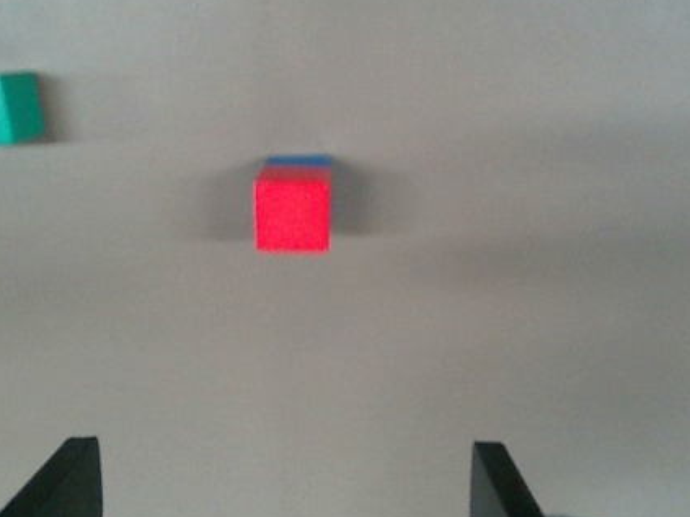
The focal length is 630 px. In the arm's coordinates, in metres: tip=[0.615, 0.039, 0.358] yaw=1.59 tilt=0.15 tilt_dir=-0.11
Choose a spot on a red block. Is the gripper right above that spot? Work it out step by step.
Red block: pixel (292, 193)
Going straight down, the gripper lands at: (322, 215)
Offset right in the picture ≈ -0.019 m
Offset up in the picture ≈ 0.015 m
Picture right, in the arm's axes = (cos(yaw), sin(yaw)) = (cos(1.59), sin(1.59)) = (-0.019, 1.000)
Picture up, in the arm's axes = (-sin(yaw), cos(yaw)) = (-1.000, -0.019)
Move = offset right × picture right + offset up × picture up = -0.019 × (-0.019, 1.000) + 0.015 × (-1.000, -0.019) = (-0.015, -0.019) m
Goal = tip + move = (0.615, 0.039) + (-0.015, -0.019) = (0.600, 0.020) m
Length of the move = √((-0.015)² + (-0.019)²) = 0.024 m
Lined up (within 0.02 m)? 0.024 ≥ 0.02, so no
